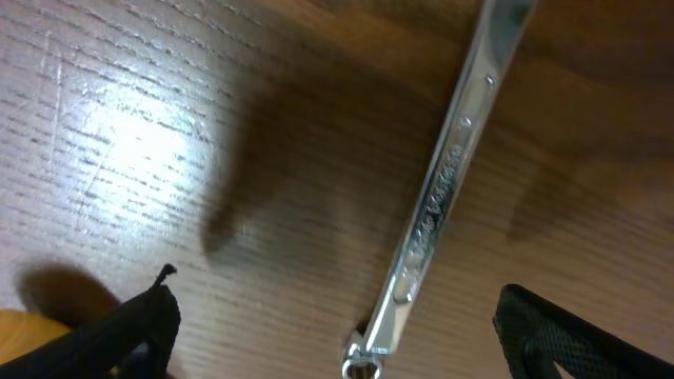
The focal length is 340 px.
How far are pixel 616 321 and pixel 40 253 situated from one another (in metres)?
0.203

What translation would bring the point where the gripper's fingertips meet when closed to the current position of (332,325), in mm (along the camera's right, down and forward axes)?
(0, 16, 30)

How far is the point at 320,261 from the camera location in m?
0.111

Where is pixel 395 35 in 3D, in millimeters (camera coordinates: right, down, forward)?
(15, -36, 80)

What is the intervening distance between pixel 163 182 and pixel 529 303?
0.100 metres

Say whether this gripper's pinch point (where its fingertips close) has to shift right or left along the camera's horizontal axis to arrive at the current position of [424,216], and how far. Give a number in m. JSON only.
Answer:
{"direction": "right", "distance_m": 0.026}

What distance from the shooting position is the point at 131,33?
0.078 m

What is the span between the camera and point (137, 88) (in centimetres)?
8.4

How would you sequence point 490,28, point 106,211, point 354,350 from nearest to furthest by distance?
point 490,28, point 106,211, point 354,350

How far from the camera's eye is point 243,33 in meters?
0.079

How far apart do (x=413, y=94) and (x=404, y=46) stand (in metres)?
0.012

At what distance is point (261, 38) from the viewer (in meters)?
0.080

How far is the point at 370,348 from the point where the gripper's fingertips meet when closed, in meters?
0.030

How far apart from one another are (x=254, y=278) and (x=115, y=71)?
0.071 meters

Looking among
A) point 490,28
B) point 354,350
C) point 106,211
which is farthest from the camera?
point 354,350

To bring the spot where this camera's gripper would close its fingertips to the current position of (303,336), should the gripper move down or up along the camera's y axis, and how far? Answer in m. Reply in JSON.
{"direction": "down", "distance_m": 0.021}

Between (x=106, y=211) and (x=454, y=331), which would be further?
(x=454, y=331)

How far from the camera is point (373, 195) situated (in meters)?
0.100

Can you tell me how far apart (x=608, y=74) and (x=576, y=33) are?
1.5 cm

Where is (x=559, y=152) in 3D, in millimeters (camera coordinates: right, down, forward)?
(64, -10, 95)

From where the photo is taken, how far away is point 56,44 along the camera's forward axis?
7.9 cm

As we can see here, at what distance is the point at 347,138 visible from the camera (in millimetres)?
92

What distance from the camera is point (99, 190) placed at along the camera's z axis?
0.097m

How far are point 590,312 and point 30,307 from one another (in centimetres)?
20.0

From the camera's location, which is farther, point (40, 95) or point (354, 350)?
point (354, 350)

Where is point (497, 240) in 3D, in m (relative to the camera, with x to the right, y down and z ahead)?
(0.052, 0.017, 0.109)

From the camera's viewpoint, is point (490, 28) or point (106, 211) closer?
point (490, 28)
